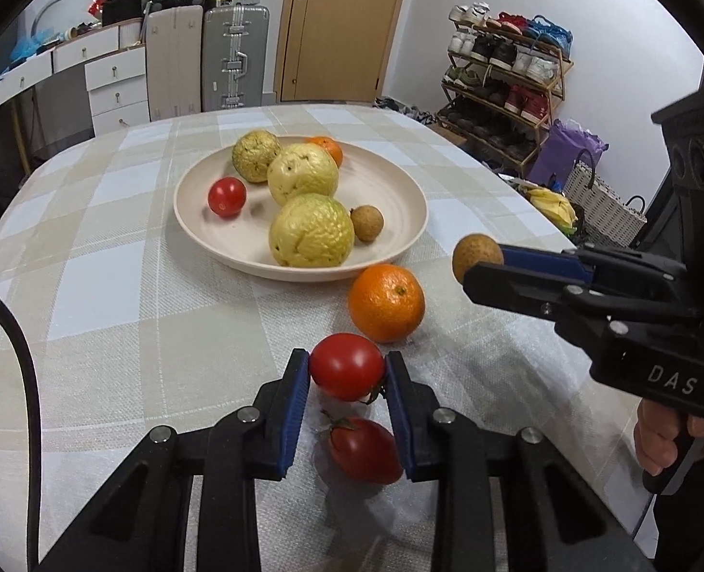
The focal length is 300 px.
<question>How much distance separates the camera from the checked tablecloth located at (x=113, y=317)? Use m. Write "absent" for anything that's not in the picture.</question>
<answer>0.161 m</answer>
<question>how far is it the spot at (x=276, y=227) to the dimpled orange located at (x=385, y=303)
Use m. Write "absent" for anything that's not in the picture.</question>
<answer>0.089 m</answer>
